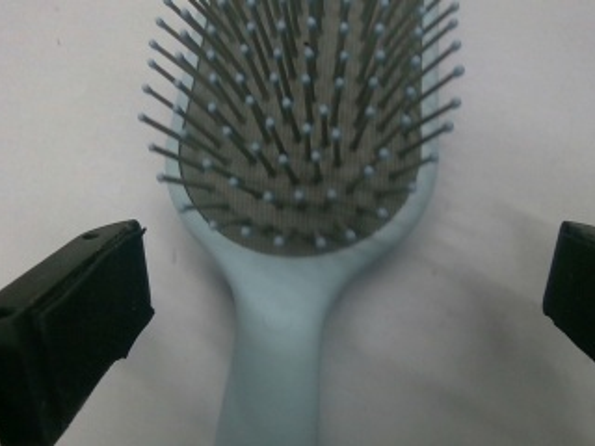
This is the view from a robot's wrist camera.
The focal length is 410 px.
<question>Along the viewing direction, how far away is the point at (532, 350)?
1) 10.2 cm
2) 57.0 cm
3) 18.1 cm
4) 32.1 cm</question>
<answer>1)</answer>
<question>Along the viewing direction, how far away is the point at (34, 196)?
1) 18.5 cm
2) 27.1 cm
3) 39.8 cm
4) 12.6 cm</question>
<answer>4)</answer>
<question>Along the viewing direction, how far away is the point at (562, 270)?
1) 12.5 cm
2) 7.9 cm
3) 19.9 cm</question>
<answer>2)</answer>
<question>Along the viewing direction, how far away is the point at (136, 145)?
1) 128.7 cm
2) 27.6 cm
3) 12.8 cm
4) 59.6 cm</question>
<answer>3)</answer>
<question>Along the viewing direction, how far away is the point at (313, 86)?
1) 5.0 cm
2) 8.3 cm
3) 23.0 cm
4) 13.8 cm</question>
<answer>2)</answer>
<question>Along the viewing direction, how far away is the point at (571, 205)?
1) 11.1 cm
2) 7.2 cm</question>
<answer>1)</answer>
